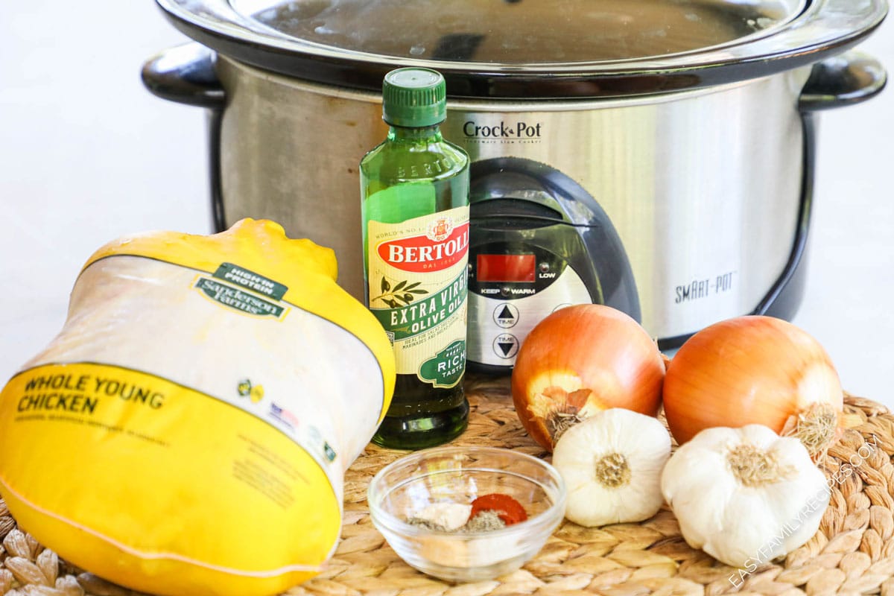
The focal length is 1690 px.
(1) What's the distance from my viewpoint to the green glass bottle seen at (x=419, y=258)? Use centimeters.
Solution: 87.4 cm or so.
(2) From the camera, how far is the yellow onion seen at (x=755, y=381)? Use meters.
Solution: It's about 0.850 m away.
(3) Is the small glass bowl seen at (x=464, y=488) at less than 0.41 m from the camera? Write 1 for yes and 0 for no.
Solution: 0
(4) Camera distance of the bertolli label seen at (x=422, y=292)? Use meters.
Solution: Its depth is about 0.884 m.
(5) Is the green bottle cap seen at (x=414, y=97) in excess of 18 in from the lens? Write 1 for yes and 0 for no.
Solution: 1
